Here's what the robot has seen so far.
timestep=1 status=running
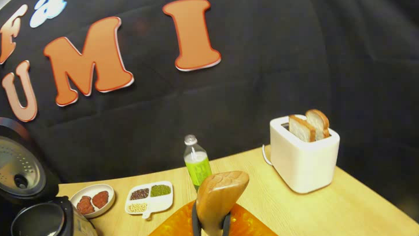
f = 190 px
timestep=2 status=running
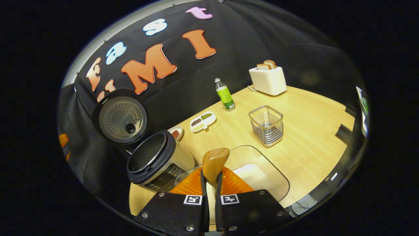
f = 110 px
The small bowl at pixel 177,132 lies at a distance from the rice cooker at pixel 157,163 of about 46 cm.
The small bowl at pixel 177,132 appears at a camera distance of 64 cm.
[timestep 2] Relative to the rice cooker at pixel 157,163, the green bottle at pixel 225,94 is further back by 34 cm.
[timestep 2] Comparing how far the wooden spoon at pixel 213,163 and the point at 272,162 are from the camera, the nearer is the wooden spoon at pixel 213,163.
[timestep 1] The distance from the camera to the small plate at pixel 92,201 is 50 cm.
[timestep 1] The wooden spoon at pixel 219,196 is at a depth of 10 cm.
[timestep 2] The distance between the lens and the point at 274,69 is 39 cm.
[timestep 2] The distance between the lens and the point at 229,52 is 62 cm.
